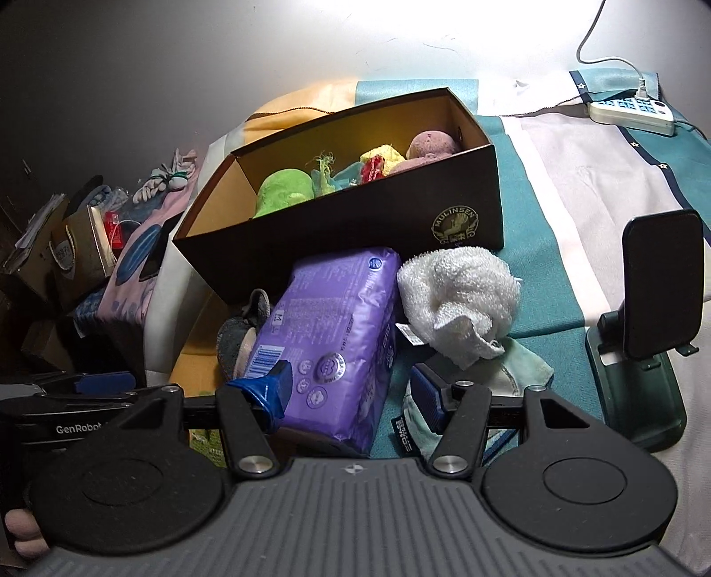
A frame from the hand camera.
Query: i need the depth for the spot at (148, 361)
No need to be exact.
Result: Estimated at 16 in.
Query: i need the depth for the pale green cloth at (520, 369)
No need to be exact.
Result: Estimated at 8 in.
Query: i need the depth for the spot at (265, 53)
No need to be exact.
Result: Estimated at 22 in.
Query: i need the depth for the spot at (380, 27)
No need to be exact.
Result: Estimated at 19 in.
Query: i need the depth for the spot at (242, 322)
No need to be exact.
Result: Estimated at 12 in.
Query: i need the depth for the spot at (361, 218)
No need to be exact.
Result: Estimated at 10 in.
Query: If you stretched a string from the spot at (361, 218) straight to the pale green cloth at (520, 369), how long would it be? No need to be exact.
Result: That's roughly 7 in.
